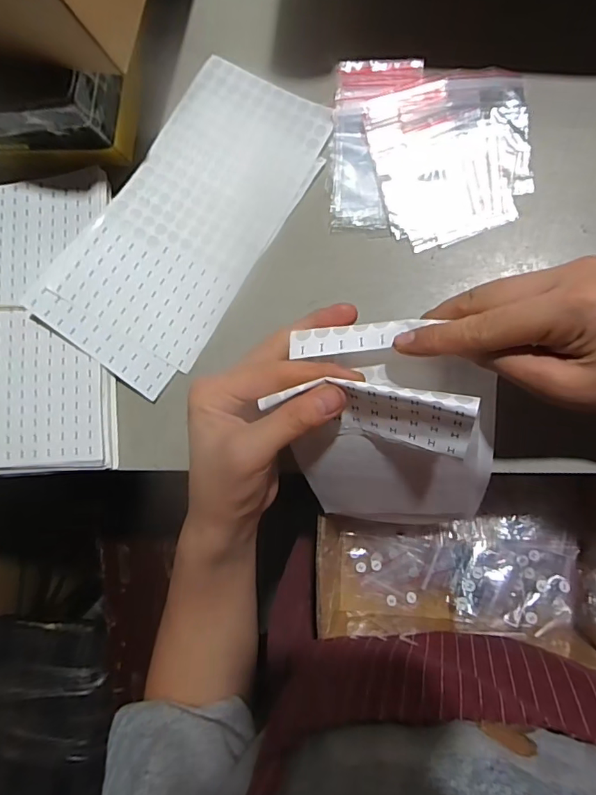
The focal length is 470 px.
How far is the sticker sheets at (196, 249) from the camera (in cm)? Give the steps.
Edges: (288, 92), (92, 358)
Real span ≈ 25.1 cm
Span in the image = √((288 - 92)² + (358 - 92)²) = 330 px
Depth = focal length · real span / span in the image = 470 · 25.1 / 330 = 35.7 cm
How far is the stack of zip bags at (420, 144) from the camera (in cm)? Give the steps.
Edges: (331, 156), (531, 156)
Real span ≈ 14.8 cm
Span in the image = 531 - 331 = 200 px
Depth = focal length · real span / span in the image = 470 · 14.8 / 200 = 34.8 cm
